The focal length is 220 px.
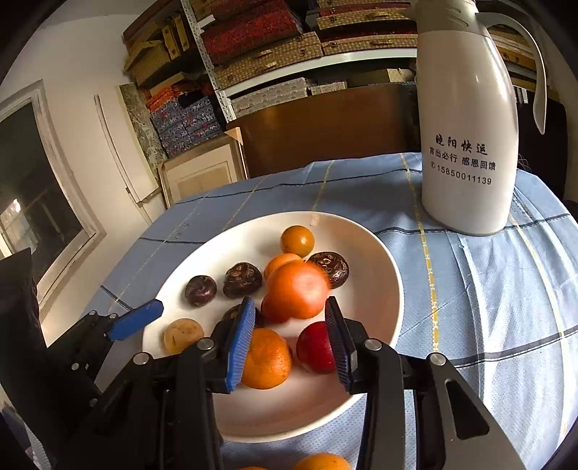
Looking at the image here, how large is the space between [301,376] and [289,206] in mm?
275

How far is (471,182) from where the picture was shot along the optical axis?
0.171 m

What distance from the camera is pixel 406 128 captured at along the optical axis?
2.585 ft

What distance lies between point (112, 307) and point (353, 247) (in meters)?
0.412

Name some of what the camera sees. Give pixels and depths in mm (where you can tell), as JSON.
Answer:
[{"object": "orange", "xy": [297, 289], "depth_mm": 176}, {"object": "tall white jug", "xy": [470, 145]}, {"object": "blue checked tablecloth", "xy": [488, 289]}, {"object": "white plate", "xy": [383, 275], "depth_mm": 179}]

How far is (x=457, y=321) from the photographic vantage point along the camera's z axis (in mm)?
142

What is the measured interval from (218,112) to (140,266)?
3.425 ft

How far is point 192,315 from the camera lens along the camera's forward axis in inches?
9.05

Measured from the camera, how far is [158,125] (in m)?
1.153

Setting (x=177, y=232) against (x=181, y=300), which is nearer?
(x=181, y=300)

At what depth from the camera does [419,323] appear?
15.8cm

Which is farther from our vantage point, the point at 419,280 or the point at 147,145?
the point at 147,145

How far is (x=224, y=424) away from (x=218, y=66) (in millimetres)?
1261

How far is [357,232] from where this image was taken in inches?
8.77

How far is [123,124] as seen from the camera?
93.8 centimetres

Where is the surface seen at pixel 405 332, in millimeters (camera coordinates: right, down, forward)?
(95, 71, 157)

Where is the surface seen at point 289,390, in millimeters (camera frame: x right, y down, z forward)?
(-1, 108, 141)

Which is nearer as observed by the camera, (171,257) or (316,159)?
(171,257)
